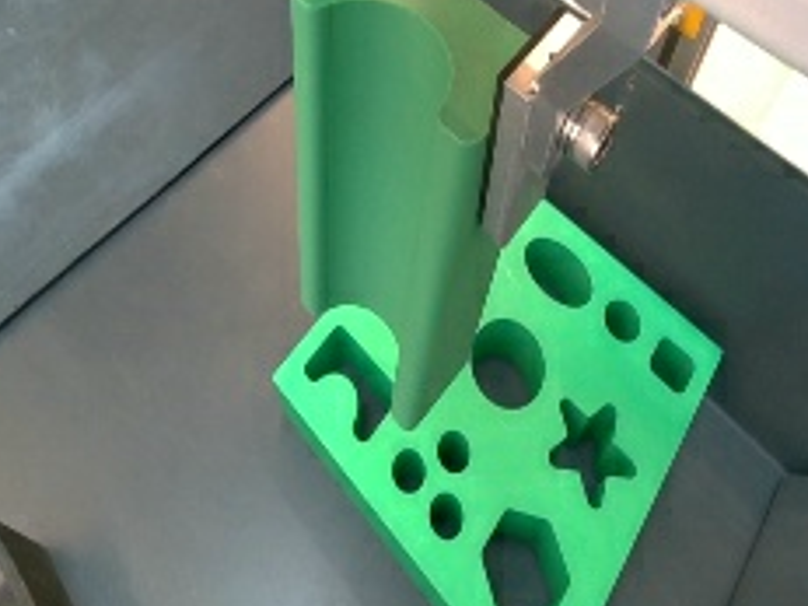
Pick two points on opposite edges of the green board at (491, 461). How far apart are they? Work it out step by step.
Real size ≈ 24.5 cm
Edges: (389, 540), (681, 317)
Apparent size = √((681 - 389)² + (540 - 317)²) = 367 px
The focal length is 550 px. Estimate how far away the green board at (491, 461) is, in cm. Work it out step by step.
Depth = focal length × real size / apparent size = 550 × 24.5 / 367 = 36.7 cm
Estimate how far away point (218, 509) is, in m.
0.40
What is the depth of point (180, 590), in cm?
37.4
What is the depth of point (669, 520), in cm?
39.0
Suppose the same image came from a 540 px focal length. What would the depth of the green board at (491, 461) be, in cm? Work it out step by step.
Depth = focal length × real size / apparent size = 540 × 24.5 / 367 = 36.0 cm
